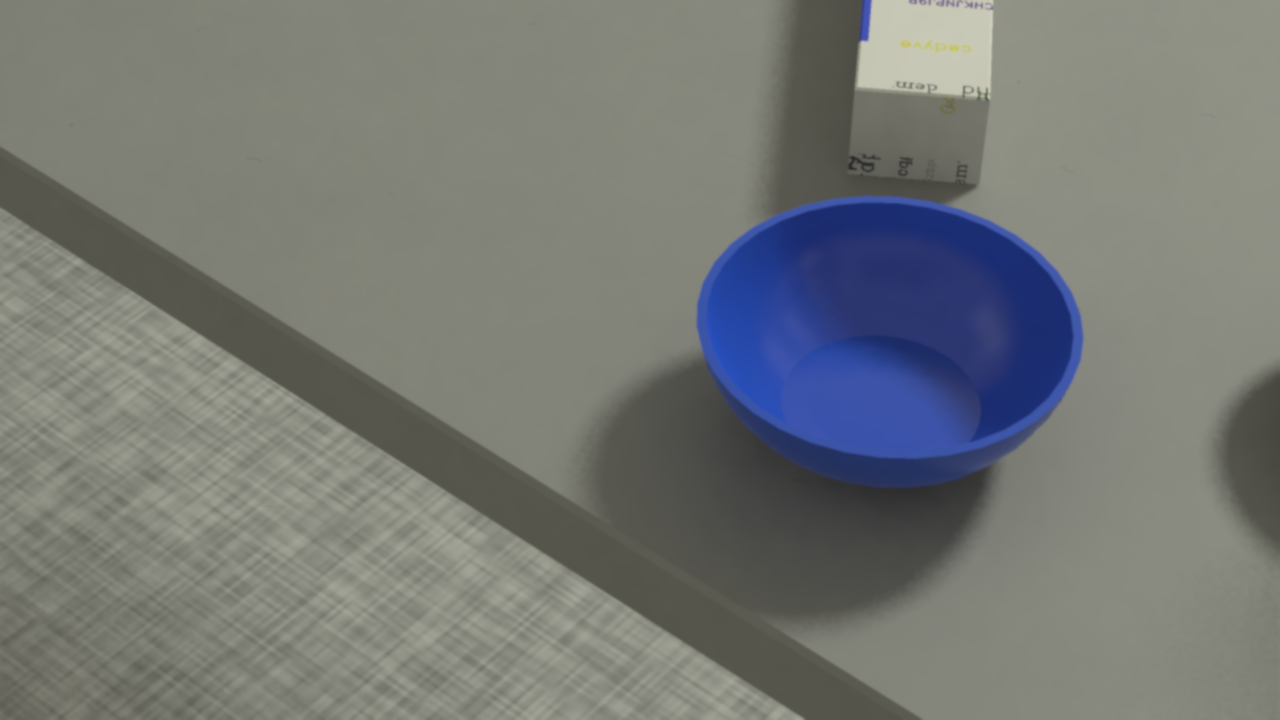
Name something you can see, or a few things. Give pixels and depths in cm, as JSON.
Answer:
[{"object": "bowl", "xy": [888, 338], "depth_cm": 89.5}]

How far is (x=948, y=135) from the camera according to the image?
3.095 feet

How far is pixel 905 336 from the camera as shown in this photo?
35.24 inches

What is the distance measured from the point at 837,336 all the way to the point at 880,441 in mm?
47

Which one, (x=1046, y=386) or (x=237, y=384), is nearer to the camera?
(x=1046, y=386)

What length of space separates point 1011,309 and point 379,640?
999 millimetres

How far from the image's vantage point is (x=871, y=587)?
0.824 meters

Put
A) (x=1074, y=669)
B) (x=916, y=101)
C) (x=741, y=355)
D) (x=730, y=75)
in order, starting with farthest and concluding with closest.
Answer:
(x=730, y=75) > (x=916, y=101) > (x=741, y=355) > (x=1074, y=669)

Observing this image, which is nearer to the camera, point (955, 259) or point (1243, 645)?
point (1243, 645)

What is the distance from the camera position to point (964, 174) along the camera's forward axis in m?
0.954

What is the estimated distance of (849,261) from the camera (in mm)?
896

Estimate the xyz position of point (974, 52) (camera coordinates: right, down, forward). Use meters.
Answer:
(0.112, -0.103, 0.949)

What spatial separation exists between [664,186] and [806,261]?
3.17 inches

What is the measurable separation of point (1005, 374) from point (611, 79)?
20.1 cm

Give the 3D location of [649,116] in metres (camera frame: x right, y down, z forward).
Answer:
(0.003, -0.084, 0.981)

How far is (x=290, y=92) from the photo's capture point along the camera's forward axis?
3.241 feet

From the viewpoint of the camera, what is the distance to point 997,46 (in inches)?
39.90

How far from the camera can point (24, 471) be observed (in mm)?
1924
